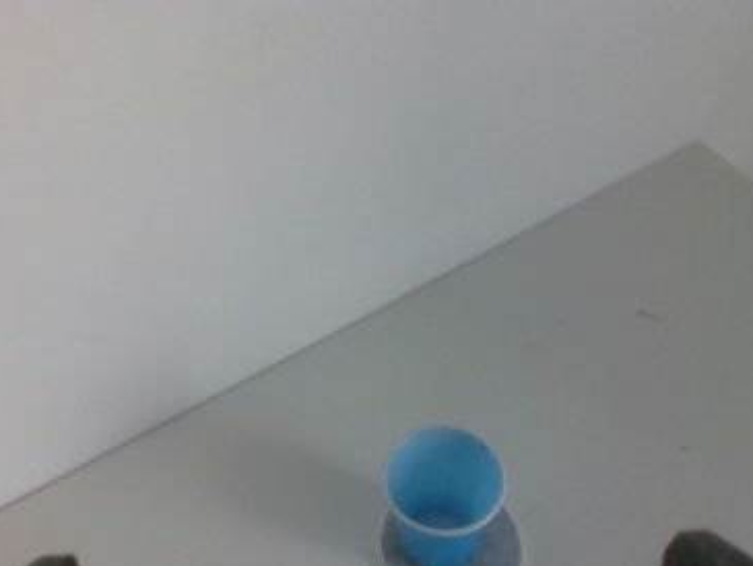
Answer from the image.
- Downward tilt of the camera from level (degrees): 47
